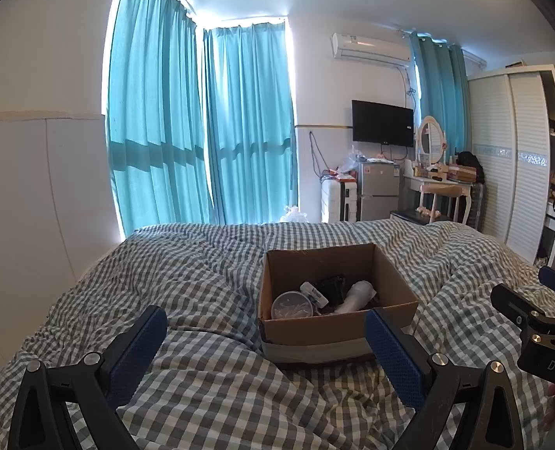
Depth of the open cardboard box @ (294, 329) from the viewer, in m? roughly 0.270m
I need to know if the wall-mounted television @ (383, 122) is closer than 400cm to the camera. yes
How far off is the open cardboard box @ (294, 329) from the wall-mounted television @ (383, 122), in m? roughly 2.477m
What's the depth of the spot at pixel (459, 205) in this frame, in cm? roughly 211.3cm
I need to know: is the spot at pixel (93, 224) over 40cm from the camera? yes
